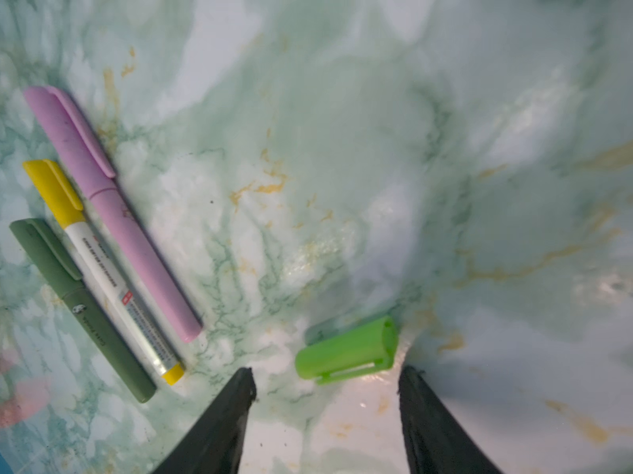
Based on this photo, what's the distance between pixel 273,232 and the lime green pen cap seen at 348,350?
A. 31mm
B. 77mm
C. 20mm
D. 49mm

D. 49mm

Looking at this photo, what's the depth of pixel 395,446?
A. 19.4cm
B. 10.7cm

B. 10.7cm

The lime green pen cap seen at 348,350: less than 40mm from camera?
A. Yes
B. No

B. No

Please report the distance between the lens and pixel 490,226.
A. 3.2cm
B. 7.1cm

B. 7.1cm

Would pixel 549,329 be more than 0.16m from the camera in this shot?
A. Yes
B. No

B. No

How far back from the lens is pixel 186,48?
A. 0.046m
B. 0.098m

B. 0.098m

